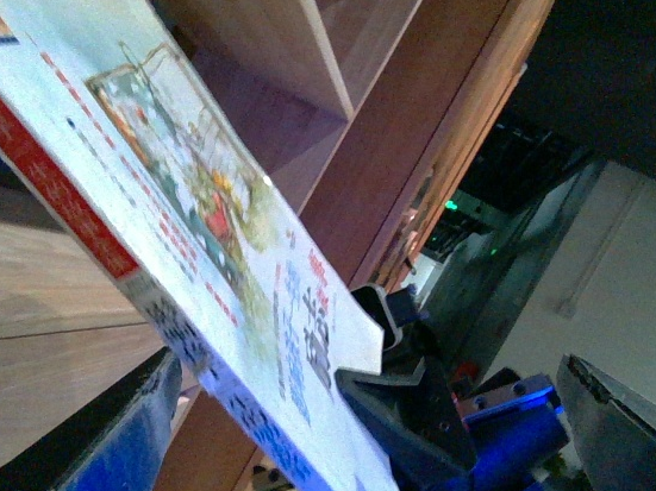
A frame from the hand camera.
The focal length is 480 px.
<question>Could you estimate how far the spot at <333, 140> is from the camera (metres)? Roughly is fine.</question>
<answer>About 0.69 metres from the camera.</answer>
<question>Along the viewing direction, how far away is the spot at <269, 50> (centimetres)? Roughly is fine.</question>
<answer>Estimated at 57 centimetres.</answer>
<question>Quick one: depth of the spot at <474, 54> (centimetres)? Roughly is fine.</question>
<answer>78 centimetres from the camera.</answer>
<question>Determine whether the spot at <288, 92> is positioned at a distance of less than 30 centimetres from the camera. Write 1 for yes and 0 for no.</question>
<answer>0</answer>
